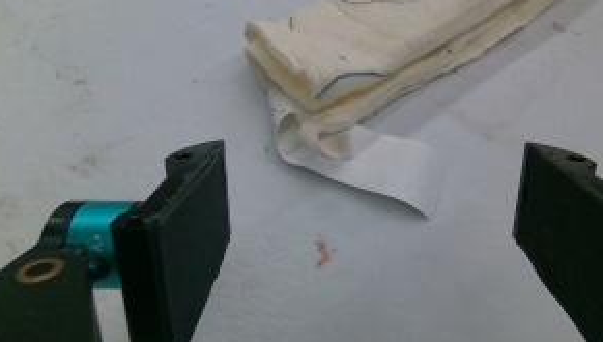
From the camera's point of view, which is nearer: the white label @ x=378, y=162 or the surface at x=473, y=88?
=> The white label @ x=378, y=162 is the nearer one.
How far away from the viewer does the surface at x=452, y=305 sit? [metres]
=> I'd say 0.151 metres.
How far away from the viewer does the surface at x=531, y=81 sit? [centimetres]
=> About 21.5 centimetres from the camera.
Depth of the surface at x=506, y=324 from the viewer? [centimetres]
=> 14.6 centimetres.
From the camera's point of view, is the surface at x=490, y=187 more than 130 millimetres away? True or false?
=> True.
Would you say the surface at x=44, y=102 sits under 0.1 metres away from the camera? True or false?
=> False.
